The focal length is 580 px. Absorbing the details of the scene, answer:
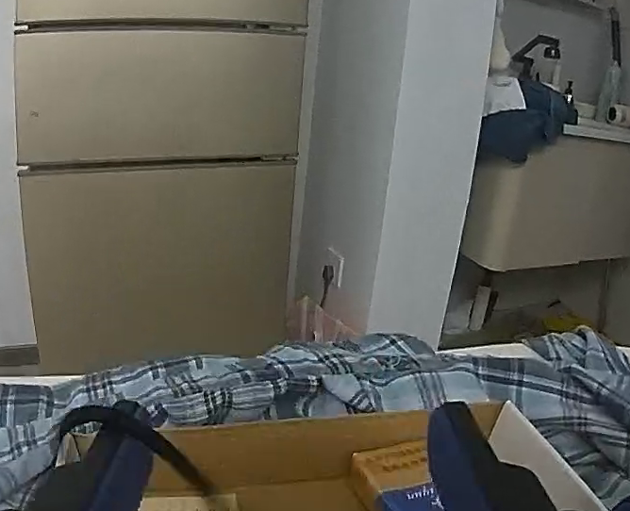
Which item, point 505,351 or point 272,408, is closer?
point 272,408

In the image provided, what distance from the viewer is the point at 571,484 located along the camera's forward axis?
0.25 metres

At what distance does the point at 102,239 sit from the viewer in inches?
39.95

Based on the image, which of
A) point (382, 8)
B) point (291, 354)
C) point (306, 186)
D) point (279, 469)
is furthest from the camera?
point (306, 186)

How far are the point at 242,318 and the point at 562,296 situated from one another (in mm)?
1675

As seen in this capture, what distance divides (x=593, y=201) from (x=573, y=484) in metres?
1.49

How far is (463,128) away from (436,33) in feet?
0.79

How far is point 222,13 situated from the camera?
37.23 inches

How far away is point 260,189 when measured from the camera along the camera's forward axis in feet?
3.60

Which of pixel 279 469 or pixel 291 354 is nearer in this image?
pixel 279 469

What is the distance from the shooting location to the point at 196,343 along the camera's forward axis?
1.17m

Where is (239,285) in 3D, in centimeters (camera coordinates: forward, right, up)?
(115.7, -15.2, -6.0)

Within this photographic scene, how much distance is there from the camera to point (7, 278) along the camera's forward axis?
1.44 metres

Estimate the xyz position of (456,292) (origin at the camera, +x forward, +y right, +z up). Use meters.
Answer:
(2.051, 0.513, -0.134)

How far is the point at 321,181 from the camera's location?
1.62 metres

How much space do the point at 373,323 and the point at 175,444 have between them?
1.21m

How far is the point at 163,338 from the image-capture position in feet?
3.74

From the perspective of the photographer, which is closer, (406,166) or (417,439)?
(417,439)

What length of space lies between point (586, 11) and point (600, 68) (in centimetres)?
23.1

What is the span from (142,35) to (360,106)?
2.085ft

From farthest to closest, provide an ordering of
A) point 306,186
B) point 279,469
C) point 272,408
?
1. point 306,186
2. point 272,408
3. point 279,469

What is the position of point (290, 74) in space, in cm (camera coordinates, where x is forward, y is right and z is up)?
(103.7, -4.3, 33.6)

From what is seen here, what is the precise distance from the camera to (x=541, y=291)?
89.63 inches
